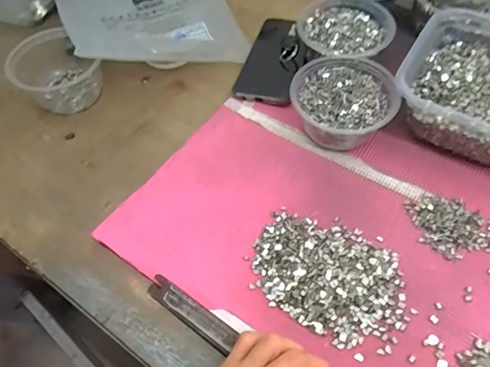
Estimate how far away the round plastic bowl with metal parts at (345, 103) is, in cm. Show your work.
Opposite edges: (291, 101), (401, 101)
Physical size ≈ 12.7 cm
Size in the image = 401 - 291 = 110 px
Focal length ≈ 430 px
Distance from the camera = focal length × physical size / size in the image = 430 × 12.7 / 110 = 49.6 cm
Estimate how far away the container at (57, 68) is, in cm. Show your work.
Opposite edges: (20, 41), (93, 104)
Physical size ≈ 12.3 cm
Size in the image = √((93 - 20)² + (104 - 41)²) = 96 px
Distance from the camera = focal length × physical size / size in the image = 430 × 12.3 / 96 = 55.1 cm
